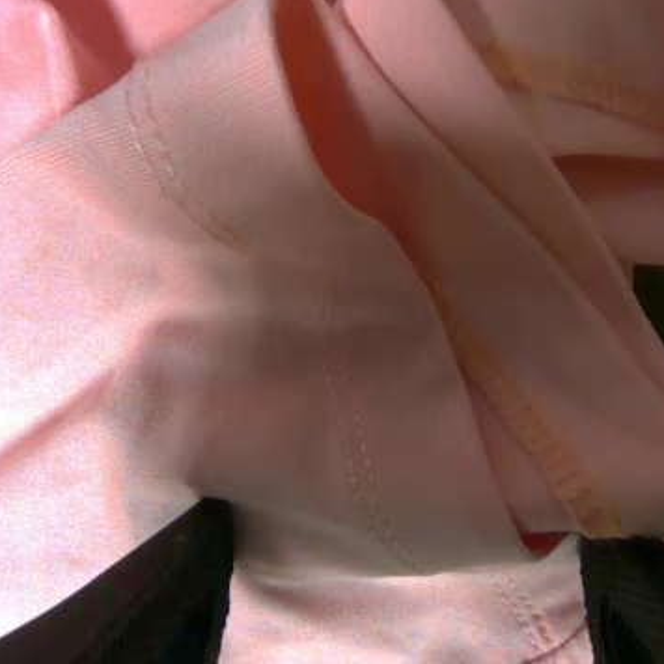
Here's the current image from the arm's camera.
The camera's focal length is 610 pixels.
From the wrist cam's point of view, where is the pink fabric at column 235, row 232 relative to the gripper's aim, horizontally and vertically? Tell me briefly.
Move the gripper 0.024 metres to the left and 0.047 metres up.
